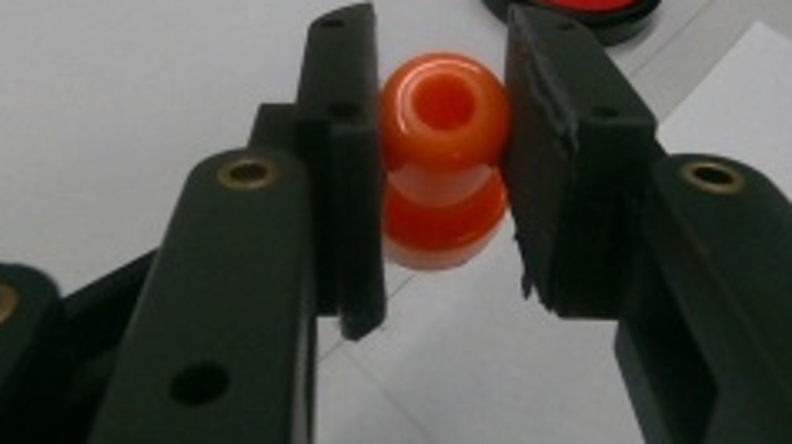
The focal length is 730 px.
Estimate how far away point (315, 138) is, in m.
0.082
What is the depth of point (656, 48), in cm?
25.2
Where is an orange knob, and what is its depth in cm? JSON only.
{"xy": [442, 95], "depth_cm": 10.7}
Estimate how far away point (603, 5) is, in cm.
24.6
